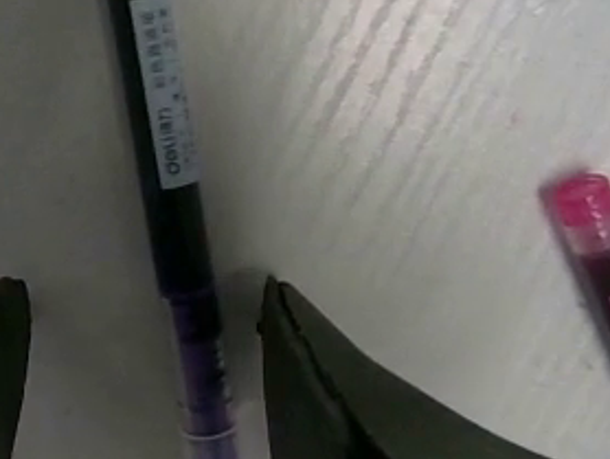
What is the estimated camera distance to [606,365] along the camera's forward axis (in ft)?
0.532

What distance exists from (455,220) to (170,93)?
53mm

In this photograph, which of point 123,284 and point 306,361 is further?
point 123,284

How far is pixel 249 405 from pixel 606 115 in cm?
7.8

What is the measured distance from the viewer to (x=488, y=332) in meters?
0.157

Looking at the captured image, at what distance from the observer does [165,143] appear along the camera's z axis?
0.436 ft

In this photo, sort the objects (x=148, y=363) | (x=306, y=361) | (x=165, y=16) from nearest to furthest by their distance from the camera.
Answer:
(x=306, y=361) < (x=165, y=16) < (x=148, y=363)

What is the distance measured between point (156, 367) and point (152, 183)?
0.116 feet

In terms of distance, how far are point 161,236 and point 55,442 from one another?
0.152 feet

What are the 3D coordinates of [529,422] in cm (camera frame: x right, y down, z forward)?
(4.0, 3.5, 16.3)

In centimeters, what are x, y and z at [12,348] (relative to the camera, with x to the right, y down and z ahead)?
(-4.5, 1.8, 12.8)

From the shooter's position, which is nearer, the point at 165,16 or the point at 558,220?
the point at 165,16

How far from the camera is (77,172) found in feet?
0.456

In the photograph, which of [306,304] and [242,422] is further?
[242,422]

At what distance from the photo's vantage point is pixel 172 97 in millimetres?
132

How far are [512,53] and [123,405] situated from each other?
89 millimetres

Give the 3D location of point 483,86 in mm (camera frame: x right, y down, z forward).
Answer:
(28, -23, 144)

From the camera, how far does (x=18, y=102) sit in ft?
0.441

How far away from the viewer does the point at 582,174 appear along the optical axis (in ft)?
0.494

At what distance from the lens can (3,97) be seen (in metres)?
0.134

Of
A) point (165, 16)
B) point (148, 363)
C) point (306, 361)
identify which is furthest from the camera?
point (148, 363)

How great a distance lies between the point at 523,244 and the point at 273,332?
48 mm

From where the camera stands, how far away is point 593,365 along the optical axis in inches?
6.36
